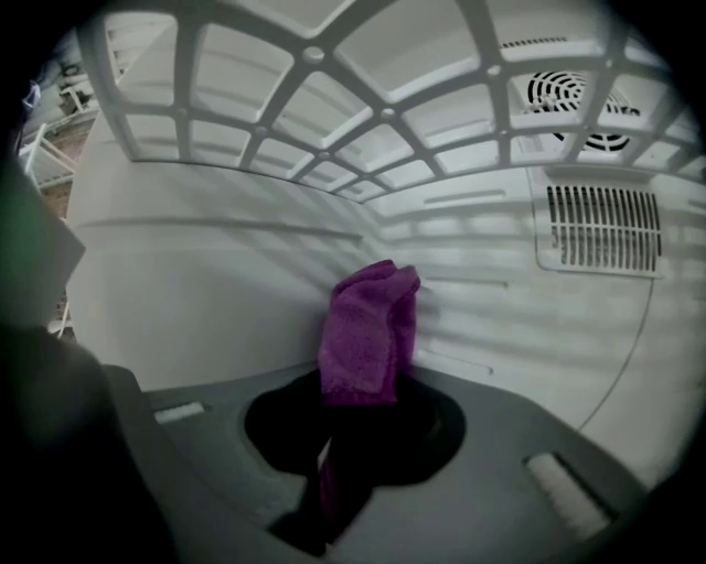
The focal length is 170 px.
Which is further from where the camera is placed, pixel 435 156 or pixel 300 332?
pixel 300 332

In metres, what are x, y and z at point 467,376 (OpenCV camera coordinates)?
(0.079, 0.070, 0.096)

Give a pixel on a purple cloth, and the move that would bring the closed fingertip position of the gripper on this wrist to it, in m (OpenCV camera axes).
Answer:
(370,326), offset (0.014, -0.028, -0.021)

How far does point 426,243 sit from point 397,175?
0.06 m

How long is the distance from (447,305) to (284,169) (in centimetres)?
13.5

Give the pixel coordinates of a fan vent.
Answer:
[576, 101]

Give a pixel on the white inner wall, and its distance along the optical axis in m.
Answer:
(221, 286), 0.068 m

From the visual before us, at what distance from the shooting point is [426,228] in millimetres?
112

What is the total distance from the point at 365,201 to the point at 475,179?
8.1cm

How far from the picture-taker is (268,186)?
0.254 ft

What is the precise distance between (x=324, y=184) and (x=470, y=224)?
0.10 metres

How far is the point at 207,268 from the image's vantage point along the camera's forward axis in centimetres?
6.3

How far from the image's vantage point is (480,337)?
0.09 metres

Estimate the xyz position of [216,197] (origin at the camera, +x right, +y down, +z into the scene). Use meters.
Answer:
(-0.067, -0.039, 0.061)

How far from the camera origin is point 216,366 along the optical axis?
65 mm

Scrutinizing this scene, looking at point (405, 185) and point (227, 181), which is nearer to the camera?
point (227, 181)

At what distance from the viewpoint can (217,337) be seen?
66mm

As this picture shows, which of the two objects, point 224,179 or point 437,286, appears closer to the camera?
point 224,179

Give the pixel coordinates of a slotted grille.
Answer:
(601, 226)

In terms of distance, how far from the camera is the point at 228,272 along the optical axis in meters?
0.07

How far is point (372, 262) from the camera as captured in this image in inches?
5.39
